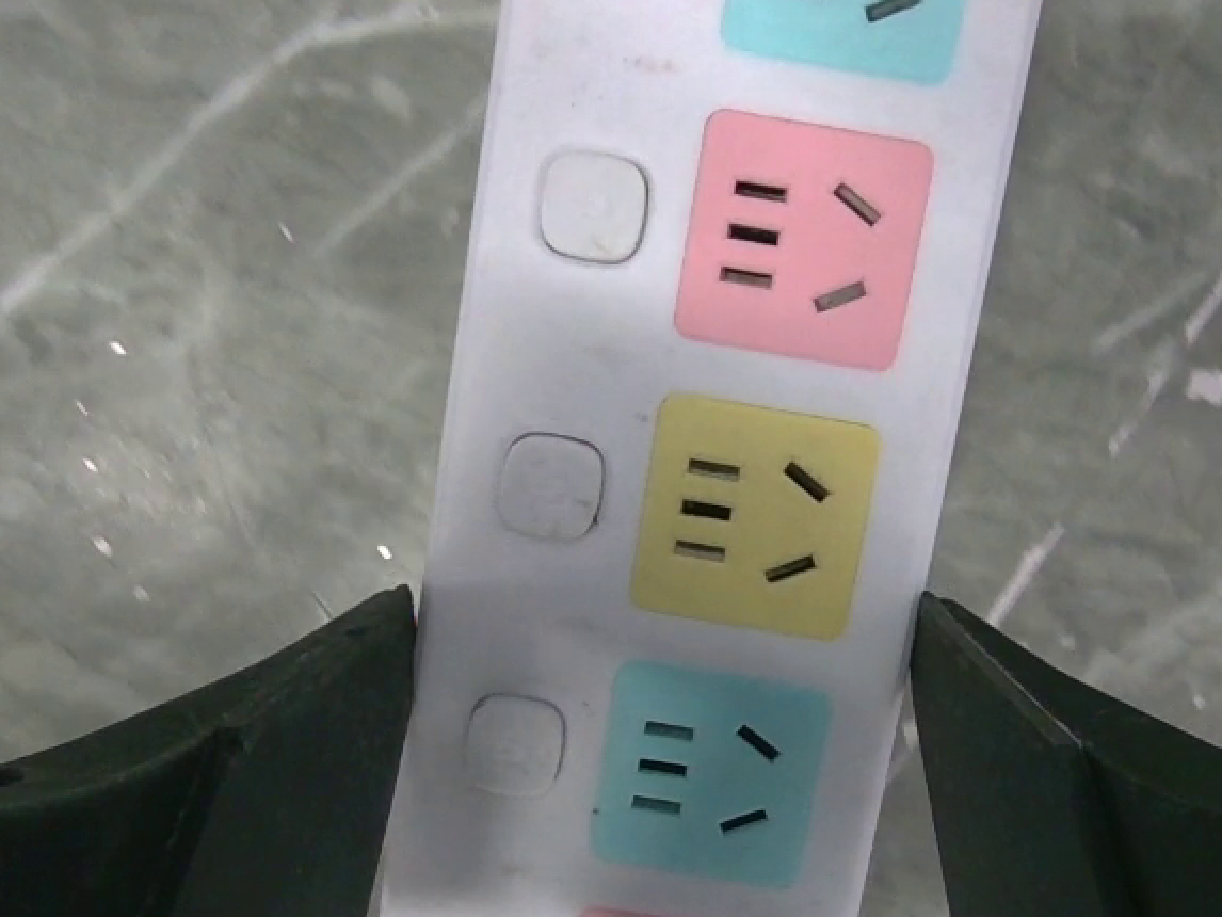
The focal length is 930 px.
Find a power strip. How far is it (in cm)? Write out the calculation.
Position in the image: (745, 169)
Edge pixels: (440, 468), (933, 536)
Span in the image = sqrt((933 - 440)^2 + (536 - 468)^2) = 498 px
True span: about 7.3 cm
Distance from the camera = focal length * true span / span in the image = 930 * 7.3 / 498 = 13.6 cm
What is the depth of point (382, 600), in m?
0.141
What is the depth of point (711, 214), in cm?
13.0
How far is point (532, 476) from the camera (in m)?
0.135
